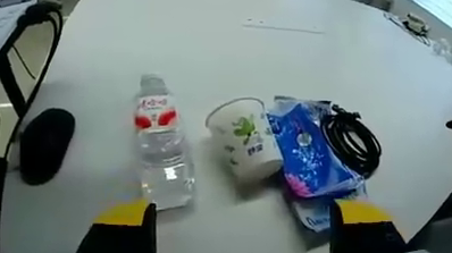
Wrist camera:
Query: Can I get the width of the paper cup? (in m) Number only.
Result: 0.058
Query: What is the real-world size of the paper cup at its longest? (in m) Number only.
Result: 0.089
